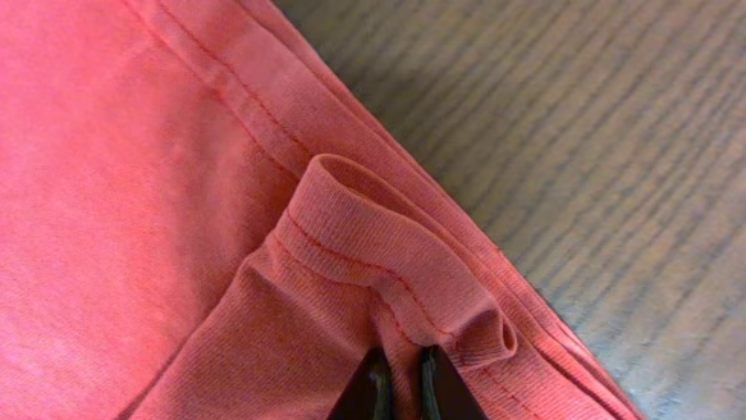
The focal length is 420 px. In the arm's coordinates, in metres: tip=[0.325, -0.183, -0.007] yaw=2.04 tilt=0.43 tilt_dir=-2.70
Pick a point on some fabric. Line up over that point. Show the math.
Fabric: at (236, 243)
Spot straight below the gripper: (401, 380)
Gap right in the image ≈ -0.039 m
Gap up in the image ≈ 0.031 m
Image right, in the arm's axes = (cos(yaw), sin(yaw)) = (cos(2.04), sin(2.04)) = (-0.452, 0.892)
Image up, in the arm's axes = (-sin(yaw), cos(yaw)) = (-0.892, -0.452)
Move = gap right · image right + gap up · image up = -0.039 · (-0.452, 0.892) + 0.031 · (-0.892, -0.452) = (-0.010, -0.049) m
Target = tip + move = (0.325, -0.183) + (-0.010, -0.049) = (0.315, -0.232) m
Length of the move = √((-0.010)² + (-0.049)²) = 0.050 m
Already lined up (within 0.02 m)? 0.050 ≥ 0.02, so no
